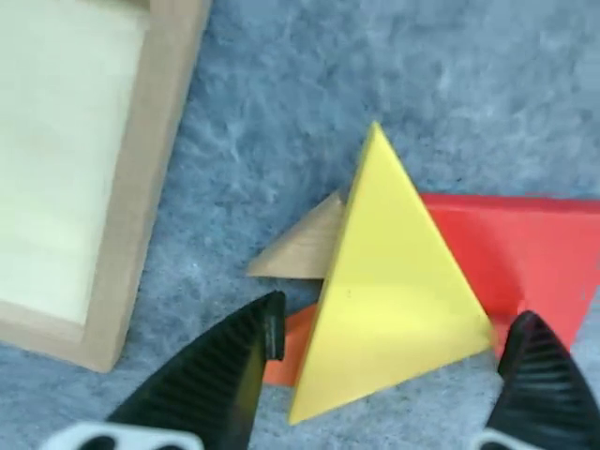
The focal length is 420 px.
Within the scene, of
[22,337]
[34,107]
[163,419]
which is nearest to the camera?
[163,419]

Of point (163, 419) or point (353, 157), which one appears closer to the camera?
point (163, 419)

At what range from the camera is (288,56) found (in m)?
0.099

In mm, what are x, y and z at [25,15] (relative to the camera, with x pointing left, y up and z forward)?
(65, 48, 95)

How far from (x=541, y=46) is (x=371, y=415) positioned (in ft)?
0.411

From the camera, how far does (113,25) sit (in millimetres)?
96

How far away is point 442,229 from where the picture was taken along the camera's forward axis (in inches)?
4.23

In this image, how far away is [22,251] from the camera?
12.2 centimetres

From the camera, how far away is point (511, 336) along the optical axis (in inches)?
4.03

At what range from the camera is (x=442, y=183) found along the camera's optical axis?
0.110m

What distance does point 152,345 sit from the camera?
14.0 centimetres

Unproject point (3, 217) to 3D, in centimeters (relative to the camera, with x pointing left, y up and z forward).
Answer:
(8.5, 0.2, 11.7)

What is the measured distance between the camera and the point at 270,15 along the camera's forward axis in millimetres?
96

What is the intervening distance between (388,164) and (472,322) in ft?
0.166

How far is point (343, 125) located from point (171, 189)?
49 millimetres

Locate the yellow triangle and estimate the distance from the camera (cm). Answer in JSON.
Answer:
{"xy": [394, 292], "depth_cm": 10.8}

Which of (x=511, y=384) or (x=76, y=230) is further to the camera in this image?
(x=76, y=230)
